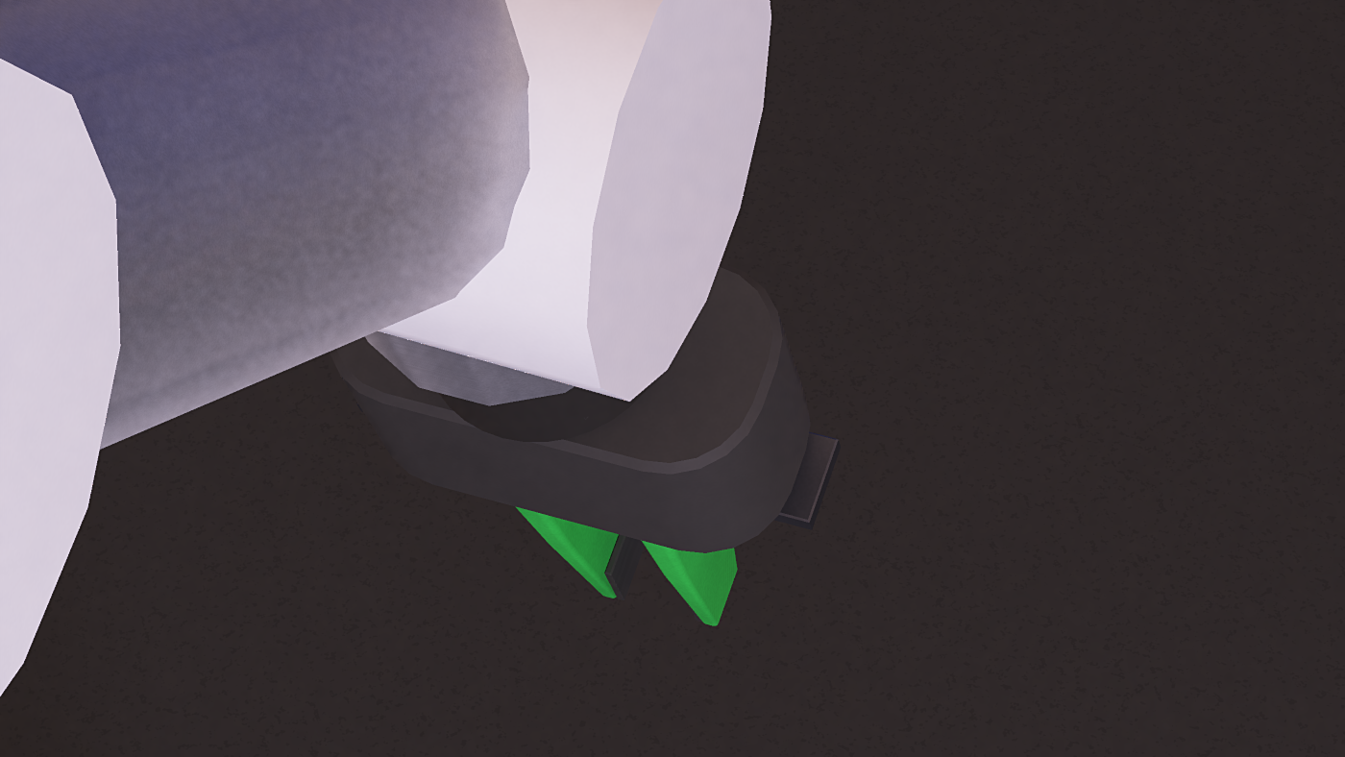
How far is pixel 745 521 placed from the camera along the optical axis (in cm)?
81.1

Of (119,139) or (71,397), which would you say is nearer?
(71,397)

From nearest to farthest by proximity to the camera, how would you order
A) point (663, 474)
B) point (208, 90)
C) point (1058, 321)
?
1. point (208, 90)
2. point (663, 474)
3. point (1058, 321)

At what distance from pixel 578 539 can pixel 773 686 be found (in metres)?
0.253

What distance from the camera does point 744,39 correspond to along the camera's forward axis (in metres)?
0.696

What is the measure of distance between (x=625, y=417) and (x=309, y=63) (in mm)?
242

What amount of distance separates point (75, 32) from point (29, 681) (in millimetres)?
680

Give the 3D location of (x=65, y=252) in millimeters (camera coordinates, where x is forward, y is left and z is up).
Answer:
(420, 77, 16)

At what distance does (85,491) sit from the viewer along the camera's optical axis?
1.454ft

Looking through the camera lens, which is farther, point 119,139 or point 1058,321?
point 1058,321

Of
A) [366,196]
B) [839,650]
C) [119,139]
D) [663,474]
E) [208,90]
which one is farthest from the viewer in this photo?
[839,650]

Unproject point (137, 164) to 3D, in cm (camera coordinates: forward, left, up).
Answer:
(48.5, 7.9, 3.1)

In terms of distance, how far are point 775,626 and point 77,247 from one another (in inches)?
29.55

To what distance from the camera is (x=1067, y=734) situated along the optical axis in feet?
3.679

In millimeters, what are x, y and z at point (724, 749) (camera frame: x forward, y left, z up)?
(1119, -18, -126)

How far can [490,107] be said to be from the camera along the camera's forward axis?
2.020 ft

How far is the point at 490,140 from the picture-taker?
2.020 feet

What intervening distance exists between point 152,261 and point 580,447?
300 millimetres

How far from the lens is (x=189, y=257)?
49.9cm

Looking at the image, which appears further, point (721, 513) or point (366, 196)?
point (721, 513)

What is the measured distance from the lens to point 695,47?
665 millimetres

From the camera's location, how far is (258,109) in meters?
0.528

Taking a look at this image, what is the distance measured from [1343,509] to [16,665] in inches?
32.46
